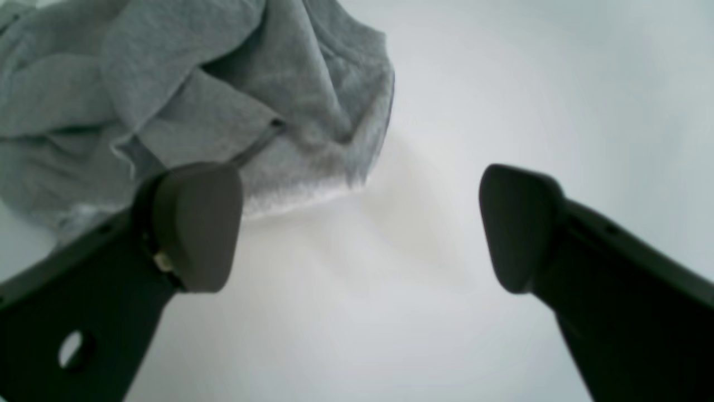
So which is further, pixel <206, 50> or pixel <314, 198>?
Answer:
pixel <206, 50>
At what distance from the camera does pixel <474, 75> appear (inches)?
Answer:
8.2
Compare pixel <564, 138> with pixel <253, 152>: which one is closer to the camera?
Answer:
pixel <564, 138>
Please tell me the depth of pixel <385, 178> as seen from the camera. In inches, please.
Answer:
8.0
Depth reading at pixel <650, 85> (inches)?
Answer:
7.0
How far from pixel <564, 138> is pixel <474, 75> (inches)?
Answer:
2.7
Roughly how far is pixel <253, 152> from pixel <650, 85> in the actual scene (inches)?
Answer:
9.9
